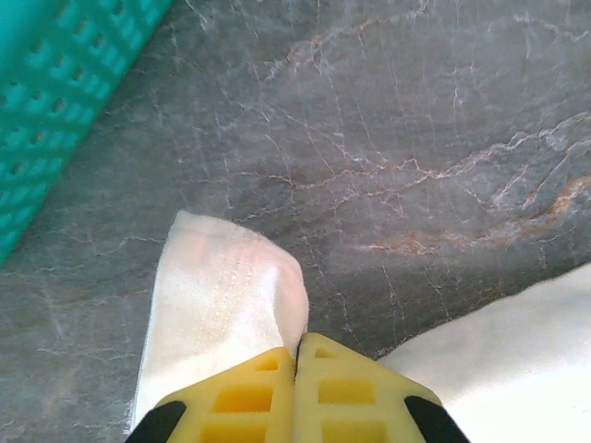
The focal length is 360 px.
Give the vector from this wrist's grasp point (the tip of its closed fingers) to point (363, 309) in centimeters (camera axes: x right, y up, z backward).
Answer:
(3.1, -0.4, -6.8)

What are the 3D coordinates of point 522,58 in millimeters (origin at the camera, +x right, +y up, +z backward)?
(101, 71, -157)

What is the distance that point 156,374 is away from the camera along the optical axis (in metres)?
0.147

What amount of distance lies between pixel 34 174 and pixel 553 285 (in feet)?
0.709

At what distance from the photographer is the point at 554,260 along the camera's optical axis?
16.5 centimetres

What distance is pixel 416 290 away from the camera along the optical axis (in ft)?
0.532

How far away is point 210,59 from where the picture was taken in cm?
14.9

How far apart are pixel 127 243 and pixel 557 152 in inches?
7.58

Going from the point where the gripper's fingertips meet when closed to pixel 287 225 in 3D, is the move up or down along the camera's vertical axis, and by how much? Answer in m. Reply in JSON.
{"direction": "up", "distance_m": 0.033}

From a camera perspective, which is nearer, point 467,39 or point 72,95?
point 72,95

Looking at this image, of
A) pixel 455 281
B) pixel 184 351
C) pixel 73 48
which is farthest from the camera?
pixel 455 281

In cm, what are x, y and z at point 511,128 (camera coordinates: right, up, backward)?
(9.7, 4.1, -15.9)

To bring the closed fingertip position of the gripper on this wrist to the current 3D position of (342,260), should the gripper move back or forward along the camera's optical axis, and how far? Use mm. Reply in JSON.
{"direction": "forward", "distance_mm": 65}

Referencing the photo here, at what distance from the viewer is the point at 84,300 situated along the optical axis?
0.153 meters

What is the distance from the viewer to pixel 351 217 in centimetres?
15.8

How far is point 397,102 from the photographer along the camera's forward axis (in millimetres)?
155

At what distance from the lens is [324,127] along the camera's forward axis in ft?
0.505

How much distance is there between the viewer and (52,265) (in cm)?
15.1

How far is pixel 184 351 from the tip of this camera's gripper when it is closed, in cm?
6.8

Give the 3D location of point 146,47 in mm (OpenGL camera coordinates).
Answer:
(-59, 71, -146)

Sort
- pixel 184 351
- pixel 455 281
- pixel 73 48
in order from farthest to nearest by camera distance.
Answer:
pixel 455 281 > pixel 184 351 > pixel 73 48

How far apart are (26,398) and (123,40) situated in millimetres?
153

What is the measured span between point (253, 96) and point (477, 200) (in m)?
0.108

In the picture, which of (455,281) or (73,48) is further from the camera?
(455,281)

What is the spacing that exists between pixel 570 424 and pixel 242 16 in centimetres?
22.8

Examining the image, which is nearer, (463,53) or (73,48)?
(73,48)

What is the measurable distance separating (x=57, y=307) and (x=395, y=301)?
14.6cm
